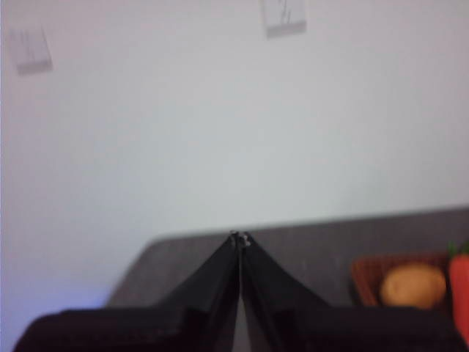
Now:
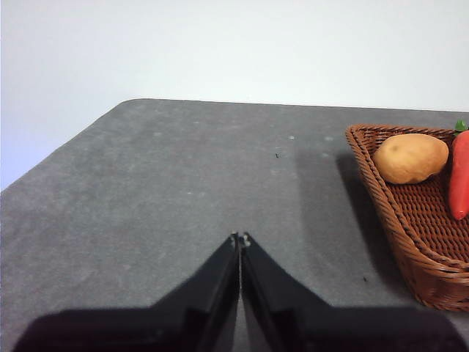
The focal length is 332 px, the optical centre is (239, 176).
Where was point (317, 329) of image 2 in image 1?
on the gripper
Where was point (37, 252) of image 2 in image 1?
out of view
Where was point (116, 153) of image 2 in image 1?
hidden
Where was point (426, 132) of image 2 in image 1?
[421, 261]
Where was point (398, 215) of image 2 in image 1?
out of view
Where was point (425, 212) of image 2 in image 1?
hidden
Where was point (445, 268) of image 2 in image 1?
out of view
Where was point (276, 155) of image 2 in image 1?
hidden
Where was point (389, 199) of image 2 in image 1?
out of view
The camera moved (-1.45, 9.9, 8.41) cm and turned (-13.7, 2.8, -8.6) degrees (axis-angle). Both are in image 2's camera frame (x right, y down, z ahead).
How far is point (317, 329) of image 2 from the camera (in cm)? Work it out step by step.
In image 1: it moves with the camera, so can't triangulate
Estimated depth ~ 5.3 cm
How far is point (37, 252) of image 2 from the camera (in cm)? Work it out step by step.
In image 1: out of view, so can't triangulate
Estimated depth ~ 31.1 cm
